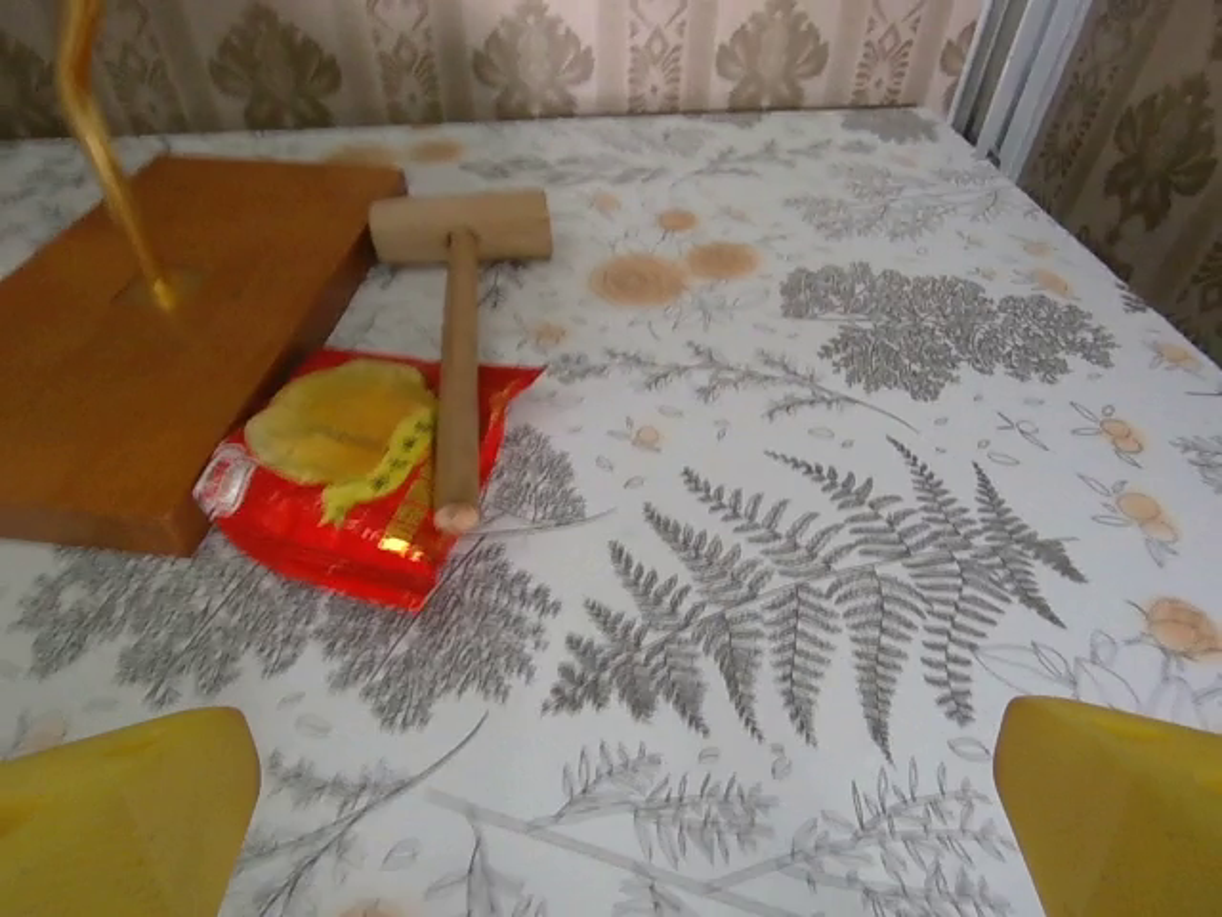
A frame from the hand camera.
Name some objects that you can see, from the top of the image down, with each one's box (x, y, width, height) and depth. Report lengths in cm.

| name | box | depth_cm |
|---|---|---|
| gold metal rod | [55, 0, 121, 311] | 26.7 |
| brown wooden board | [0, 155, 403, 401] | 22.9 |
| wooden mallet | [369, 189, 183, 346] | 30.1 |
| red snack packet | [197, 350, 345, 261] | 20.1 |

